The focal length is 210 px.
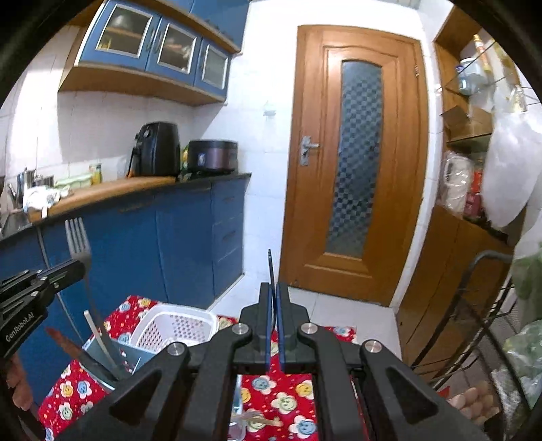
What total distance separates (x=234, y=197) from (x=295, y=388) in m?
1.166

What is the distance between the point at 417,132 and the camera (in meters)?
0.910

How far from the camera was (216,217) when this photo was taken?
1.156 m

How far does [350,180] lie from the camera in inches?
45.96

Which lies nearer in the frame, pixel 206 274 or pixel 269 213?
pixel 206 274

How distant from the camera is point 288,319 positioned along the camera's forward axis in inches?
3.41

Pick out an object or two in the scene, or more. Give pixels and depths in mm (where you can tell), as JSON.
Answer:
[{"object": "dark-handled knife", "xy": [78, 353]}, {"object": "utensil holder", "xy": [112, 356]}, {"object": "flat light stick", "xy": [98, 336]}, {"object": "red tablecloth", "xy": [291, 397], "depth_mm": 262}, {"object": "thin dark utensil", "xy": [270, 268]}, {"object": "white perforated basket", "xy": [176, 326], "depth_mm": 340}]

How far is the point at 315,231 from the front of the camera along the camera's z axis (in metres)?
1.331

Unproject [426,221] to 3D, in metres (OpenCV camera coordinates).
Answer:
(0.974, -0.089, 1.034)

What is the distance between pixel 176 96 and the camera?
101.7 centimetres

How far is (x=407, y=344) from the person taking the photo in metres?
0.840

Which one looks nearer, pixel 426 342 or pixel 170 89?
pixel 426 342

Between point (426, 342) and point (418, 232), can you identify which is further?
point (418, 232)

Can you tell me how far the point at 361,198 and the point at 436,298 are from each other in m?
0.733

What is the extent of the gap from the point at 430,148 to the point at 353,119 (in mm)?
517

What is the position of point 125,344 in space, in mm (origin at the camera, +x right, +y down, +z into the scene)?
(-176, 131, 179)

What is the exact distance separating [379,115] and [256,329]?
4.411 ft

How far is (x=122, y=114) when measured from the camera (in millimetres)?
808
